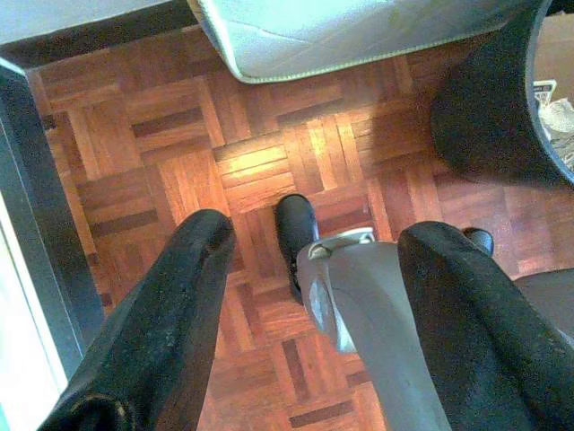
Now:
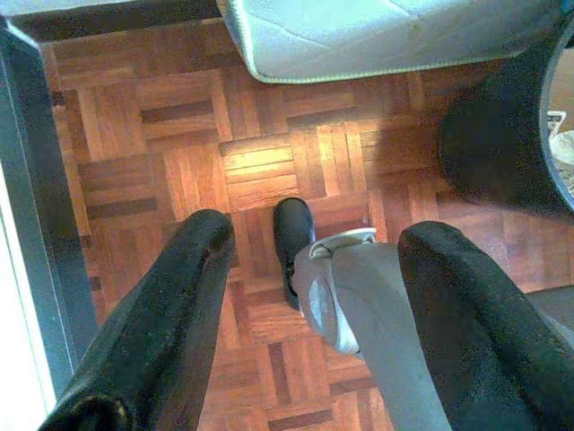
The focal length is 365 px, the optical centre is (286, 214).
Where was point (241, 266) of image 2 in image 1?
[247, 267]
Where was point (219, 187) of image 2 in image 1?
[217, 192]
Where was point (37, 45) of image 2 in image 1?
[23, 72]
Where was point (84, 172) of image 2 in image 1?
[83, 192]
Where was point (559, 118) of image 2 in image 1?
[549, 87]
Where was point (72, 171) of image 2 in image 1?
[71, 192]
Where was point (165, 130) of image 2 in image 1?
[157, 142]
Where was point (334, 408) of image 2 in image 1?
[354, 398]
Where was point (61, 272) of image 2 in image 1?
[71, 292]
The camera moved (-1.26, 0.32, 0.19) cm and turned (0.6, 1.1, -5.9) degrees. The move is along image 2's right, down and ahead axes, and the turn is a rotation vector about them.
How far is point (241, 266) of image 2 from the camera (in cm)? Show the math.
In image 1: (247, 267)
Lens distortion: small
Corrected for the turn = (247, 267) rotated by (-0.6, -1.1, 5.9) degrees = (234, 266)
Parallax in x = 234 - 241 = -7 px, too small to triangulate
Depth ≈ 65.4 cm
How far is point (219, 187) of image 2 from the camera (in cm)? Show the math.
In image 1: (217, 192)
Lens distortion: small
Corrected for the turn = (217, 192) rotated by (-0.6, -1.1, 5.9) degrees = (212, 188)
Parallax in x = 212 - 219 = -7 px, too small to triangulate
Depth ≈ 64.1 cm
